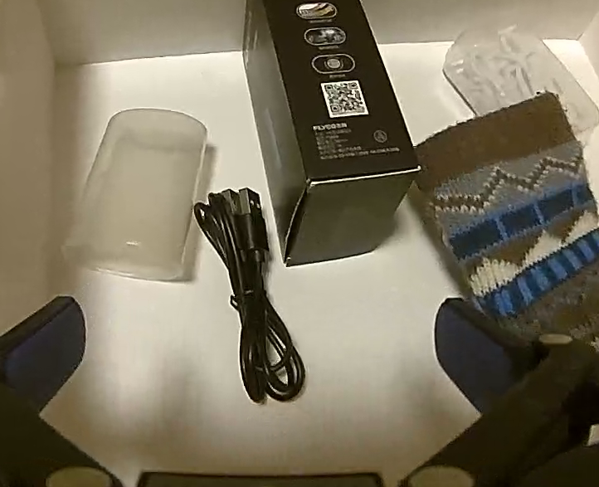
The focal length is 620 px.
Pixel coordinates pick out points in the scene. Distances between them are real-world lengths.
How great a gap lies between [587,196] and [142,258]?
0.215 m

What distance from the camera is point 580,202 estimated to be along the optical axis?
0.280 meters

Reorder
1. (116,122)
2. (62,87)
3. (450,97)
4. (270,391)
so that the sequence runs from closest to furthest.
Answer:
(270,391)
(116,122)
(62,87)
(450,97)

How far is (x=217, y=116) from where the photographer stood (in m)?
0.317

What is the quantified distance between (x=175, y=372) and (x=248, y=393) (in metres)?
0.033

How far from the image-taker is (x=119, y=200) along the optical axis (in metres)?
0.275

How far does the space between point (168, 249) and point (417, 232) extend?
12.2cm

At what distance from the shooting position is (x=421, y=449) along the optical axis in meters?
0.261

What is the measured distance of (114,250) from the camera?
0.270 meters

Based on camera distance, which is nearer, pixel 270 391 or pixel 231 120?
pixel 270 391

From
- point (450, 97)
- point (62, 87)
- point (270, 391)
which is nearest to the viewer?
point (270, 391)

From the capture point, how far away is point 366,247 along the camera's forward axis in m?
0.287

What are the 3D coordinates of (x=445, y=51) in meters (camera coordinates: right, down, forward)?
(0.086, -0.109, 0.339)

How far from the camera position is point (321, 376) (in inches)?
10.60

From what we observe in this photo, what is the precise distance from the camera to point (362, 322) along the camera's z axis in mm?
282

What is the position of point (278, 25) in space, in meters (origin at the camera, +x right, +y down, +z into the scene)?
(-0.008, -0.090, 0.244)

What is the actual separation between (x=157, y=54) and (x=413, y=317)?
195 mm

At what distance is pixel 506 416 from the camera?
79 millimetres

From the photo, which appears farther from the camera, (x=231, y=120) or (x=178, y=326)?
(x=231, y=120)

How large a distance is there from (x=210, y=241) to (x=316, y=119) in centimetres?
8.6

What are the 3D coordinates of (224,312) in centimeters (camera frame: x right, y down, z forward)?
(-3.3, 3.1, 27.5)

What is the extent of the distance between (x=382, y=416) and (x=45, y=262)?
163mm

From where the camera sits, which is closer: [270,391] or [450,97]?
[270,391]
